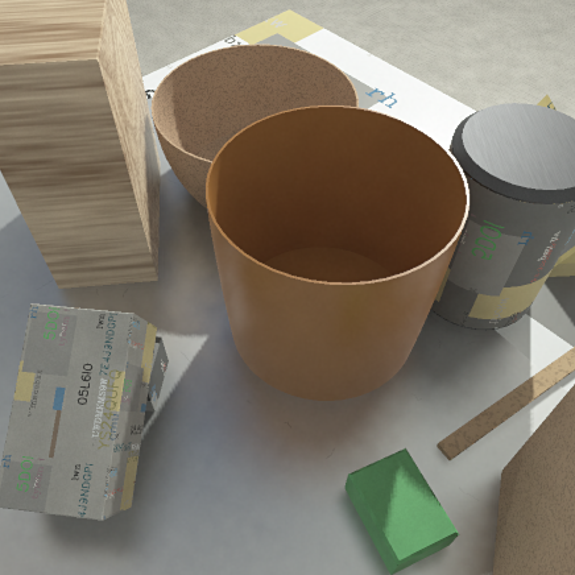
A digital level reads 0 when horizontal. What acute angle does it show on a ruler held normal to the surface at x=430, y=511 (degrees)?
90 deg.
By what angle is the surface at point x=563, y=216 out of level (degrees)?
90 deg.
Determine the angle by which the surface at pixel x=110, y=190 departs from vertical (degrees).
0 deg.
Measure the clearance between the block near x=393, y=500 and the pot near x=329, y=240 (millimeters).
42 mm.
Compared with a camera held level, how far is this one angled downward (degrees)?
51 deg.
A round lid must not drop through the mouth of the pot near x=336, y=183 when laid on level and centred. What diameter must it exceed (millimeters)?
119 mm.
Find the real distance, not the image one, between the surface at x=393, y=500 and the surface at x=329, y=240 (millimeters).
176 mm.
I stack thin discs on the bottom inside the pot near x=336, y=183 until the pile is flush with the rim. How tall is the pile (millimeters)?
103 mm.
